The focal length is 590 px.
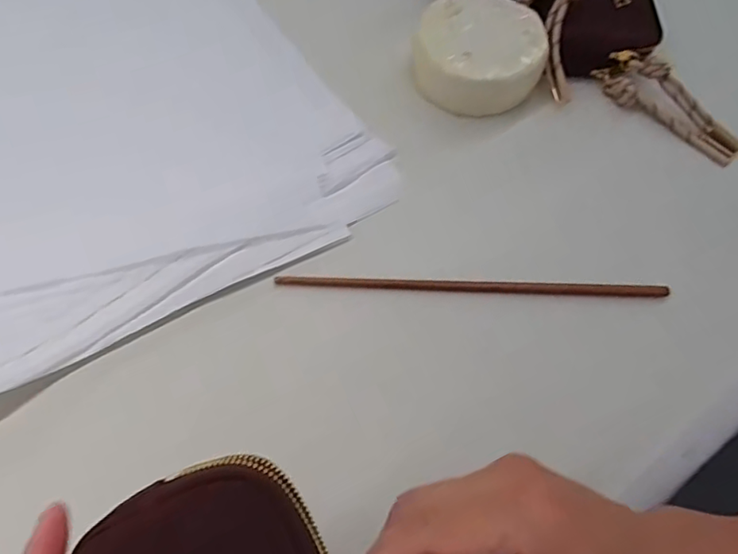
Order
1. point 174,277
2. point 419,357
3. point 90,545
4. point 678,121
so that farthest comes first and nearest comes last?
point 678,121
point 419,357
point 174,277
point 90,545

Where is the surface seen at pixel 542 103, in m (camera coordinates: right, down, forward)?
(0.131, -0.132, 0.459)

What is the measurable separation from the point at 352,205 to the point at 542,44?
183 millimetres

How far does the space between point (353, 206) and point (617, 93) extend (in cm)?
22.4

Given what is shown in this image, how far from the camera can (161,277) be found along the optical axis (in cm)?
36.1

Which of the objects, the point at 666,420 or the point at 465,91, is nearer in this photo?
the point at 666,420

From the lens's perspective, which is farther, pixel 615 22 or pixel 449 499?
pixel 615 22

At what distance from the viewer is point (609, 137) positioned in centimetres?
45.5

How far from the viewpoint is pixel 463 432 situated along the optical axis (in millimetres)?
413

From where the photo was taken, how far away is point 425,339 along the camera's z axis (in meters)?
0.402

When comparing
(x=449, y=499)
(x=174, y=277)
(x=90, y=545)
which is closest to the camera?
(x=90, y=545)

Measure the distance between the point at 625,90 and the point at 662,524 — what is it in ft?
1.058

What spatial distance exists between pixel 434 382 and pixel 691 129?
10.40 inches

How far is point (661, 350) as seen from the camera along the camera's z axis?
38.6 centimetres

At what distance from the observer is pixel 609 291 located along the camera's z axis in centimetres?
38.5

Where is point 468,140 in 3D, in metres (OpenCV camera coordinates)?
(0.079, -0.110, 0.479)

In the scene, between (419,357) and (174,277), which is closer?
(174,277)

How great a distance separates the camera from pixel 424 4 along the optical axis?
459 millimetres

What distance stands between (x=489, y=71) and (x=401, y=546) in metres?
0.322

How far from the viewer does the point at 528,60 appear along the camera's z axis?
42.6cm

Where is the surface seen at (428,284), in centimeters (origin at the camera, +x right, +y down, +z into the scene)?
(3.8, 0.5, 38.4)

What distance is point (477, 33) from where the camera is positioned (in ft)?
1.437

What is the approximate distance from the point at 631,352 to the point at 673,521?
5.71 inches
